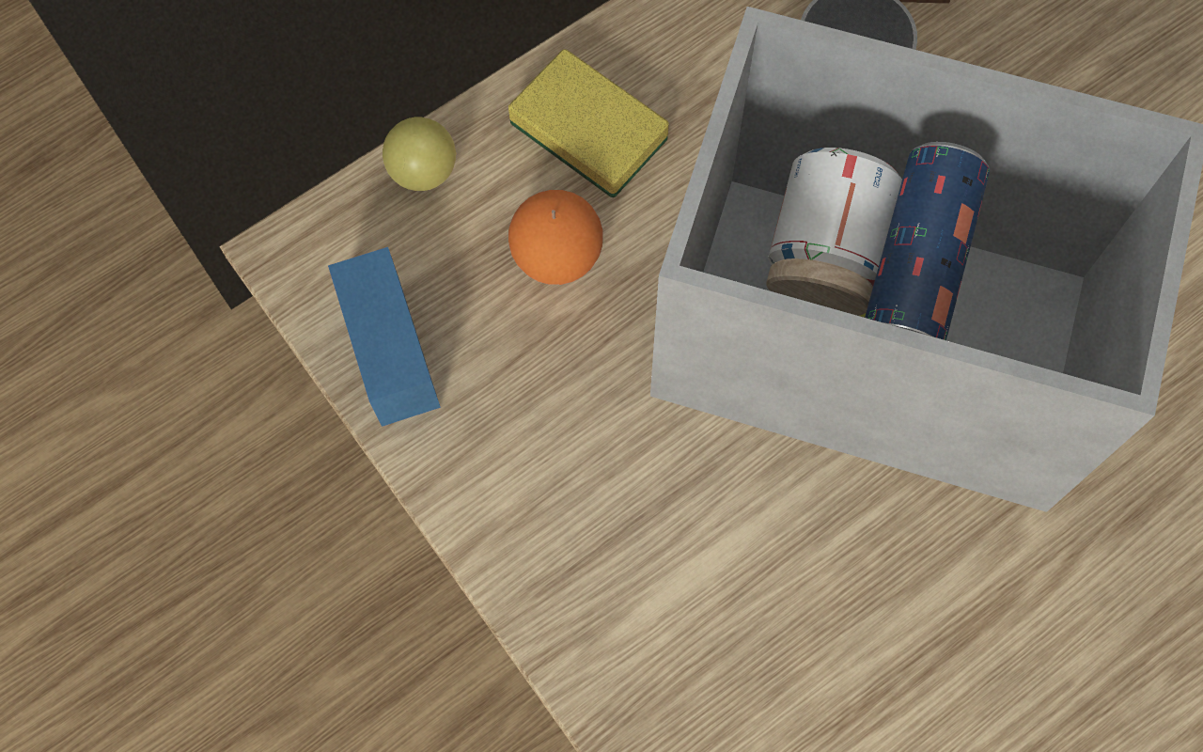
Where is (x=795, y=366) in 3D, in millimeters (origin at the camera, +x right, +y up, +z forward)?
(126, 6, 923)

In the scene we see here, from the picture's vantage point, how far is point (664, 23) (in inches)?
46.34

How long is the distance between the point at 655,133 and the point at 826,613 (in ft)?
1.28

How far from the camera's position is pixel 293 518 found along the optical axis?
68.34 inches

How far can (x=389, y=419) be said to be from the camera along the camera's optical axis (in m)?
1.05

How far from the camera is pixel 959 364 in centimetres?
84.3

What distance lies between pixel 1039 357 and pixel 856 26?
11.80 inches

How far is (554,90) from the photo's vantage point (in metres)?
1.13

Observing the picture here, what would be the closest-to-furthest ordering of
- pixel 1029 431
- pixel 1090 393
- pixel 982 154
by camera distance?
pixel 1090 393 < pixel 1029 431 < pixel 982 154

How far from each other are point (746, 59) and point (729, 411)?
0.858 ft

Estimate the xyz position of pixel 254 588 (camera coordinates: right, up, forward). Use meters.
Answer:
(-0.416, -0.255, 1.706)

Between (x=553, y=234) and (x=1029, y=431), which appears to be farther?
(x=553, y=234)

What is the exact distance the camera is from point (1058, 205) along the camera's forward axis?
100.9 cm

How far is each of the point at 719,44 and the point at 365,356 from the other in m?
0.40

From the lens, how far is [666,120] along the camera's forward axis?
1.12 metres

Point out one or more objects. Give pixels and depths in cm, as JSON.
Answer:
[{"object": "block", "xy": [383, 336], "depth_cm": 102.1}, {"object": "can", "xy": [929, 239], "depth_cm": 89.7}]

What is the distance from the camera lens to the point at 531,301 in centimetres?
109.2

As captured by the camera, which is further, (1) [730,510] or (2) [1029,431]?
(1) [730,510]
